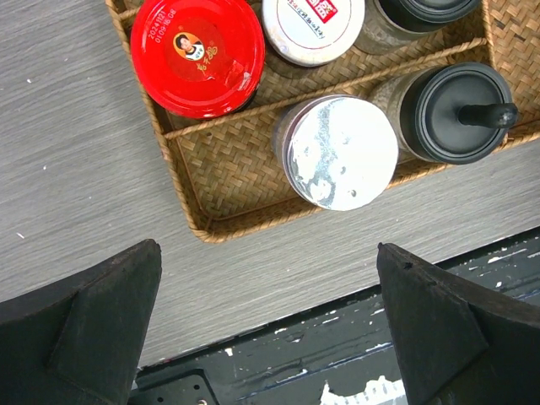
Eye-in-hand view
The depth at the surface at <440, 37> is 30.9 centimeters.
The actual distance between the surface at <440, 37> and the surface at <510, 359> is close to 31.4 centimeters.
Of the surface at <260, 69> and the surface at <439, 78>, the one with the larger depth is the surface at <439, 78>.
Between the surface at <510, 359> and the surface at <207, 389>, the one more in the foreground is the surface at <510, 359>.
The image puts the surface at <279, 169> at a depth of 33.1 centimeters.
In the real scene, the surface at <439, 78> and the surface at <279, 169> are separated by 15.5 centimeters, point to point.
